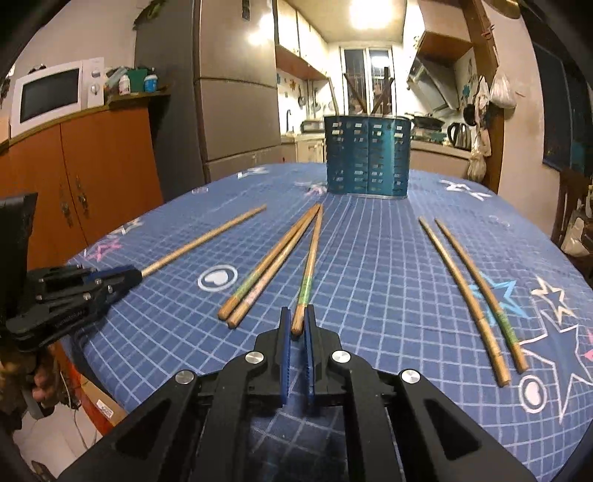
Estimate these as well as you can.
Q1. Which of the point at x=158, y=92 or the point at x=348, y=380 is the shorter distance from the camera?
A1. The point at x=348, y=380.

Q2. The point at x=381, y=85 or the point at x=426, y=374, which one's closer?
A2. The point at x=426, y=374.

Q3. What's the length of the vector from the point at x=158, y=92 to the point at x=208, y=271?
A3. 0.946 m.

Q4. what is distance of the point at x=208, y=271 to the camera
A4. 0.198 m.

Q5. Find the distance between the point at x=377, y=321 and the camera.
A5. 0.134 m.

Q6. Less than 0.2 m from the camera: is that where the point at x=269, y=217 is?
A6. No.

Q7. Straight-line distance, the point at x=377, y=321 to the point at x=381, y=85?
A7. 3.681 m.

